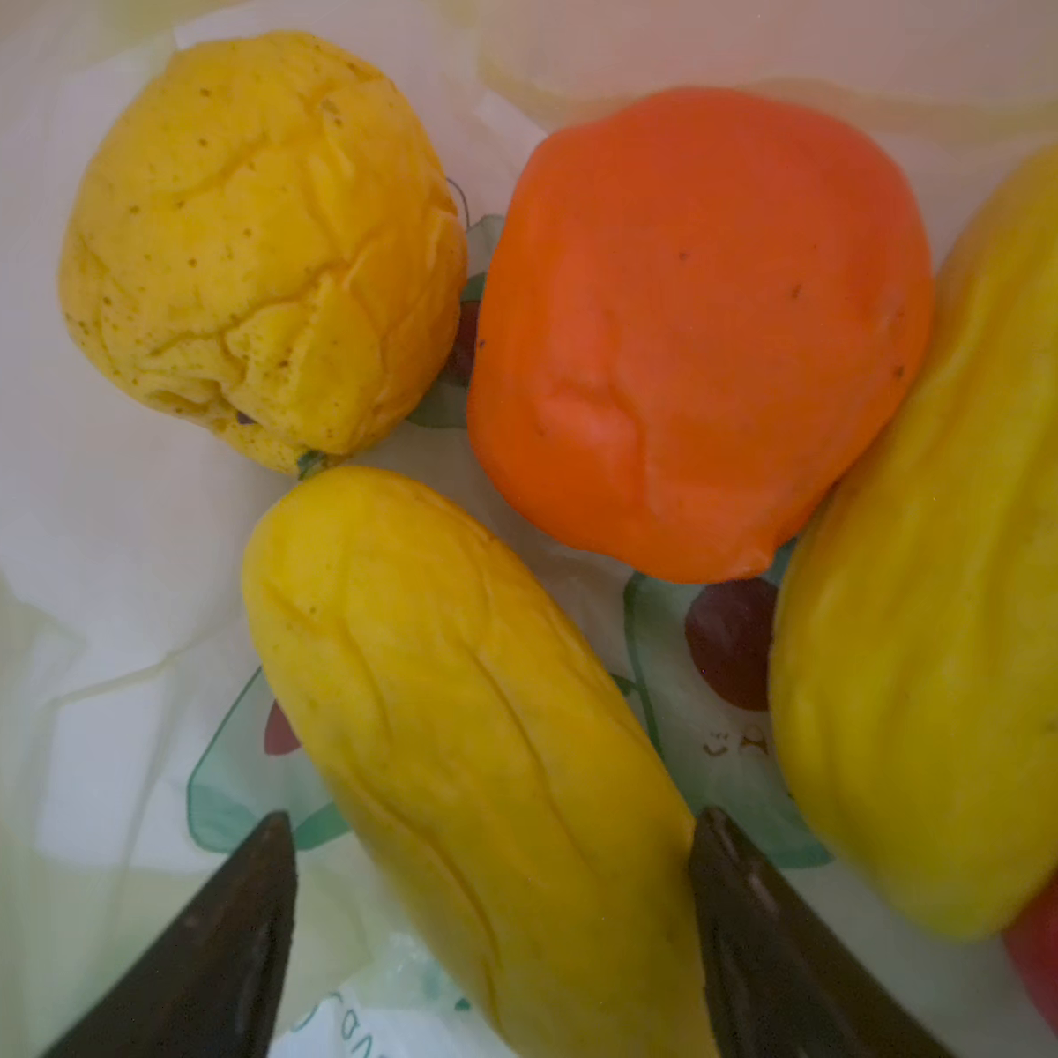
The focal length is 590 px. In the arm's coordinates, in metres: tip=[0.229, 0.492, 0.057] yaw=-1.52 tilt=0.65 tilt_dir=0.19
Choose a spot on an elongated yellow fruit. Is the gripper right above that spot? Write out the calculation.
Elongated yellow fruit: at (478, 761)
Going straight down, the gripper lands at: (483, 842)
Gap right in the image ≈ 0.001 m
Gap up in the image ≈ 0.013 m
Image right, in the arm's axes = (cos(yaw), sin(yaw)) = (cos(-1.52), sin(-1.52)) = (0.051, -0.999)
Image up, in the arm's axes = (-sin(yaw), cos(yaw)) = (0.999, 0.051)
Move = gap right × image right + gap up × image up = 0.001 × (0.051, -0.999) + 0.013 × (0.999, 0.051) = (0.013, 0.000) m
Target = tip + move = (0.229, 0.492) + (0.013, 0.000) = (0.242, 0.492) m
Length of the move = √(0.013² + 0.000²) = 0.013 m
Lined up (within 0.02 m)? 0.013 < 0.02, so yes
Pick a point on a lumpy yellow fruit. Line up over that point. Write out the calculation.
Lumpy yellow fruit: at (257, 248)
Going straight down, the gripper lands at: (483, 842)
Gap right in the image ≈ -0.031 m
Gap up in the image ≈ 0.085 m
Image right, in the arm's axes = (cos(yaw), sin(yaw)) = (cos(-1.52), sin(-1.52)) = (0.051, -0.999)
Image up, in the arm's axes = (-sin(yaw), cos(yaw)) = (0.999, 0.051)
Move = gap right × image right + gap up × image up = -0.031 × (0.051, -0.999) + 0.085 × (0.999, 0.051) = (0.083, 0.035) m
Target = tip + move = (0.229, 0.492) + (0.083, 0.035) = (0.312, 0.527) m
Length of the move = √(0.083² + 0.035²) = 0.090 m
Already lined up (within 0.02 m)? 0.090 ≥ 0.02, so no
